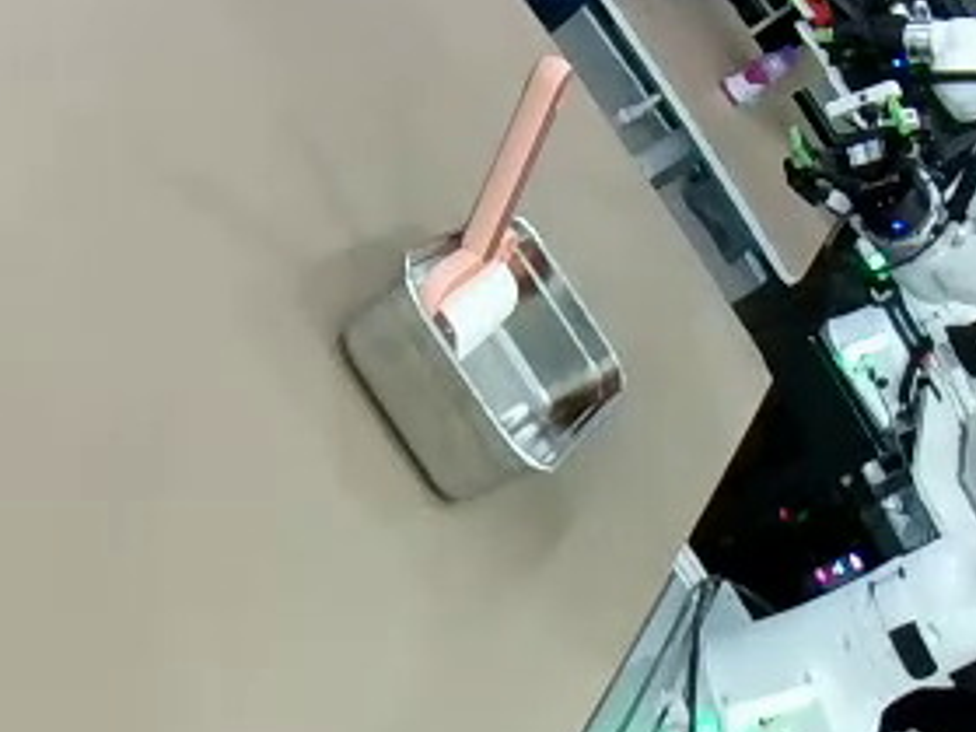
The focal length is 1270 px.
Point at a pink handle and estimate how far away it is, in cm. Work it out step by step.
Position in the image: (484, 236)
Edges: (447, 301), (569, 65)
Size in the image = √((569 - 447)² + (301 - 65)²) = 266 px
Real size ≈ 13.3 cm
Depth = focal length × real size / size in the image = 1270 × 13.3 / 266 = 63.5 cm
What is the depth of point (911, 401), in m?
2.197
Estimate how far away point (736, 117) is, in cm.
227.1
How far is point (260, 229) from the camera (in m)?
0.622
